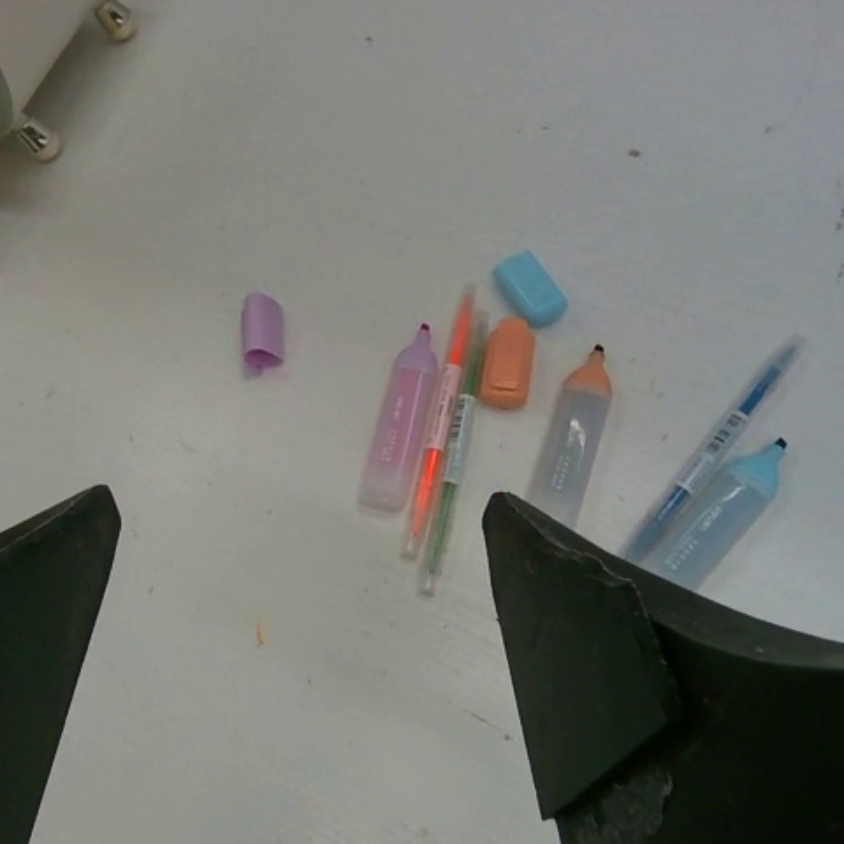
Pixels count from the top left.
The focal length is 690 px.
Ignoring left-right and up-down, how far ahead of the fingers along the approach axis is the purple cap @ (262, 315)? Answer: 21.3cm from the fingertips.
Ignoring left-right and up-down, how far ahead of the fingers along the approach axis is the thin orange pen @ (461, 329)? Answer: 19.6cm from the fingertips.
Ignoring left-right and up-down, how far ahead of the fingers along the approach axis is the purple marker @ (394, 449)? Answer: 13.0cm from the fingertips.
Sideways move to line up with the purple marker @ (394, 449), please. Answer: For the purple marker @ (394, 449): 3.9cm to the right.
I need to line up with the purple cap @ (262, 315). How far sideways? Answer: 3.1cm to the left to line up with the purple cap @ (262, 315).
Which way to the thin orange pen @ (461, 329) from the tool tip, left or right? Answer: From what I can see, right.
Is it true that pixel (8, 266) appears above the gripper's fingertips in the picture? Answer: Yes.
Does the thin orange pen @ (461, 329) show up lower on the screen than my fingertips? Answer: No.
